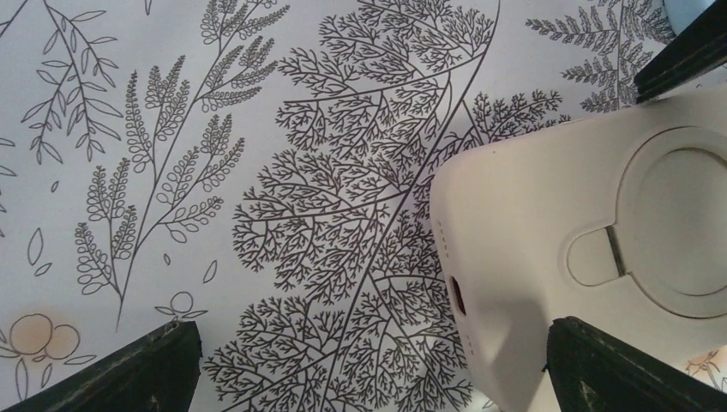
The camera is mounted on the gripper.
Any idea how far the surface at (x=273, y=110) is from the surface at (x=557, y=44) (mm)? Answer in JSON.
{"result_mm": 97}

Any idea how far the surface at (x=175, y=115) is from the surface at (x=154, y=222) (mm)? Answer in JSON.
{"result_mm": 31}

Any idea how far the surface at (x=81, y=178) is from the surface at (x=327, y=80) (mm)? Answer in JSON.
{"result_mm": 73}

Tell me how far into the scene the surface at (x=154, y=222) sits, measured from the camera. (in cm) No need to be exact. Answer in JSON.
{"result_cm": 10}

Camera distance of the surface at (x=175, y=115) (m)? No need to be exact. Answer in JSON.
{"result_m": 0.10}

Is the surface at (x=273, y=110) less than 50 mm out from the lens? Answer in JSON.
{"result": false}

